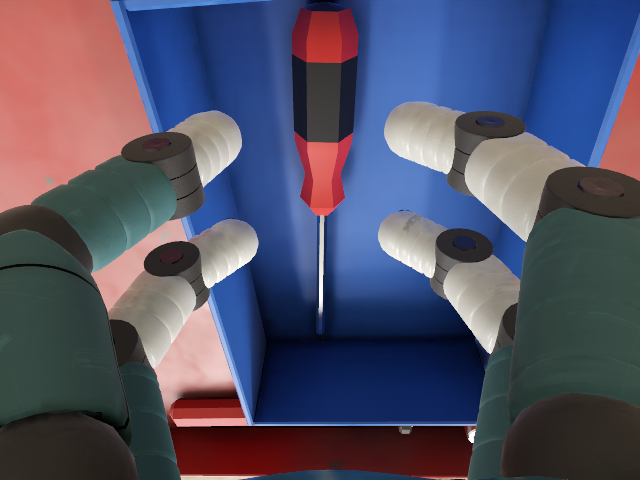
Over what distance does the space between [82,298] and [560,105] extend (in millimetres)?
184

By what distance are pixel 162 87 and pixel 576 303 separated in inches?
5.82

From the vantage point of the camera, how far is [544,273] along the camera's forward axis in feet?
0.21

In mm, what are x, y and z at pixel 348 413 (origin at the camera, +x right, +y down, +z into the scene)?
(18, 109, 271)

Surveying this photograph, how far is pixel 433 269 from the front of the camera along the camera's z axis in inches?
5.10

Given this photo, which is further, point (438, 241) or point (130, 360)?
point (438, 241)

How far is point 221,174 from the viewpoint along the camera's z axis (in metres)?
0.22

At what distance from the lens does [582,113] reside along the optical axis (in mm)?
158

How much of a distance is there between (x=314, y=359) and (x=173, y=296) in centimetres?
20.5

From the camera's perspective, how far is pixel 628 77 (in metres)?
0.14

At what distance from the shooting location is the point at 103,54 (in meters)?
0.20

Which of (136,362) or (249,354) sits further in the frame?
(249,354)

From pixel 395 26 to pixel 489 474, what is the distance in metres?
0.18

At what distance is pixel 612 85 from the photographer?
14.0cm

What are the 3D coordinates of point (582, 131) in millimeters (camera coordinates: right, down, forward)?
(97, -40, 158)

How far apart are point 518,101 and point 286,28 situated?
0.375 feet

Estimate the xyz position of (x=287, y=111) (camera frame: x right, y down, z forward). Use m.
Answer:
(-0.016, -0.064, 0.214)

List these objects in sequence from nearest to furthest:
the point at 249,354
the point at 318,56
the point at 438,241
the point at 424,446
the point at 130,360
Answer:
the point at 130,360 → the point at 438,241 → the point at 318,56 → the point at 249,354 → the point at 424,446

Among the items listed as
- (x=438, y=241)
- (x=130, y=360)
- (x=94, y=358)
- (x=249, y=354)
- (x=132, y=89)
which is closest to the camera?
(x=94, y=358)

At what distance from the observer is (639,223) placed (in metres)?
0.07

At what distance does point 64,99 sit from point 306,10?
135 mm

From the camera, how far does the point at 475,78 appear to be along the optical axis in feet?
0.66

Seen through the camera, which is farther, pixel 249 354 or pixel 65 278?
pixel 249 354
